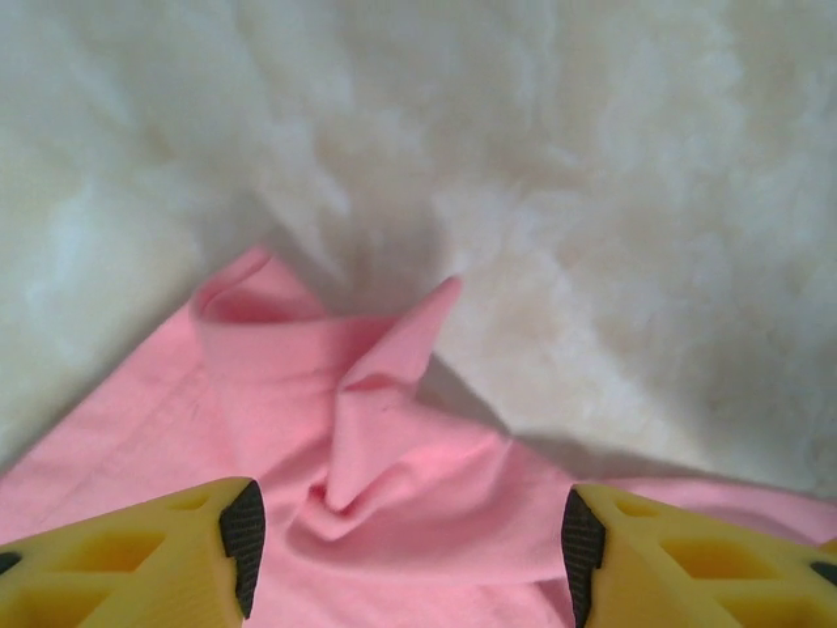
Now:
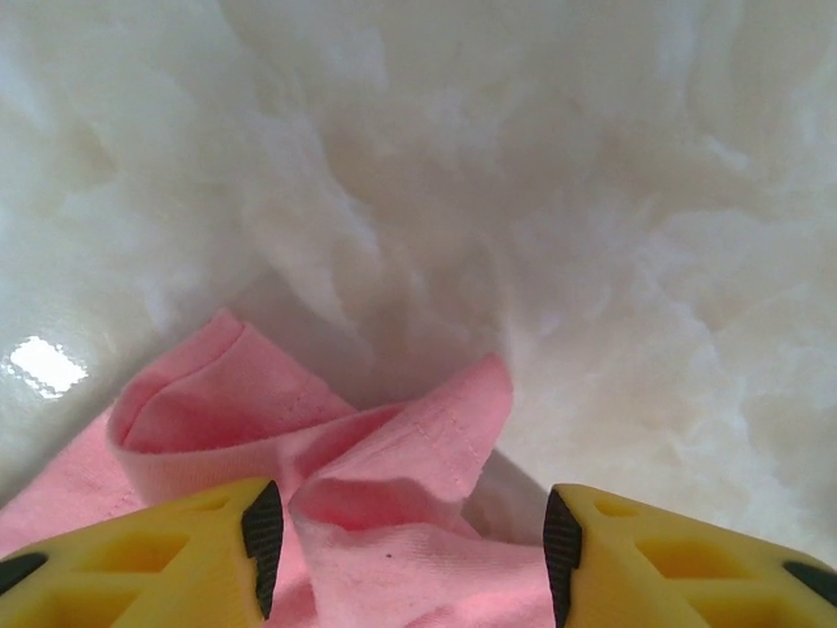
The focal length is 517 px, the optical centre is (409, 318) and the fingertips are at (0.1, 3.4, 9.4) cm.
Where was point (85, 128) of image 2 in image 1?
[155, 126]
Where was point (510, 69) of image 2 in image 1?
[429, 99]
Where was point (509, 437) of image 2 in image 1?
[441, 344]
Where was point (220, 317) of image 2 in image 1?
[253, 250]
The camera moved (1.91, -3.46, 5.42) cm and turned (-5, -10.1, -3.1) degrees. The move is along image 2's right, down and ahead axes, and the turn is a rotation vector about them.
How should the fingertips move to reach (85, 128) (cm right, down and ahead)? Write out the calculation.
In image 1: (155, 126)
Lens distortion: small
Corrected for the turn = (155, 126) rotated by (5, 10.1, 3.1) degrees = (264, 77)
Disparity in x = 264 - 85 = 179 px
Pixels from centre = 264 - 409 = -145 px
Depth = (focal length * move right - pixels from centre * move ahead) / disparity = (517 * 1.91 - (-145) * 5.42) / 179 = (987.47 - (-785.9)) / 179 = 1773.37 / 179 = 9.9 cm
Right of the camera = (x - centre x) * depth / focal length = (85 - 409) * 9.9 / 517 = -6.2 cm
Down from the camera = (y - centre y) * depth / focal length = (128 - 318) * 9.9 / 517 = -3.6 cm
From the fingertips = (right, down, depth) - fingertips = (-6.2, -3.6, 9.9) - (0.1, 3.4, 9.4) = (-6.3, -7.0, 0.5) cm
Is that point where the fingertips would close? no
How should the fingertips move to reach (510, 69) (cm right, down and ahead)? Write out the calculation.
In image 1: (429, 99)
Lens distortion: small
Corrected for the turn = (429, 99) rotated by (5, 10.1, 3.1) degrees = (539, 41)
Disparity in x = 539 - 510 = 29 px
Pixels from centre = 539 - 409 = 130 px
Depth = (focal length * move right - pixels from centre * move ahead) / disparity = (517 * 1.91 - 130 * 5.42) / 29 = (987.47 - 704.6) / 29 = 282.87 / 29 = 9.8 cm
Right of the camera = (x - centre x) * depth / focal length = (510 - 409) * 9.8 / 517 = 1.9 cm
Down from the camera = (y - centre y) * depth / focal length = (69 - 318) * 9.8 / 517 = -4.7 cm
From the fingertips = (right, down, depth) - fingertips = (1.9, -4.7, 9.8) - (0.1, 3.4, 9.4) = (1.8, -8.1, 0.4) cm
Is that point where the fingertips would close? no
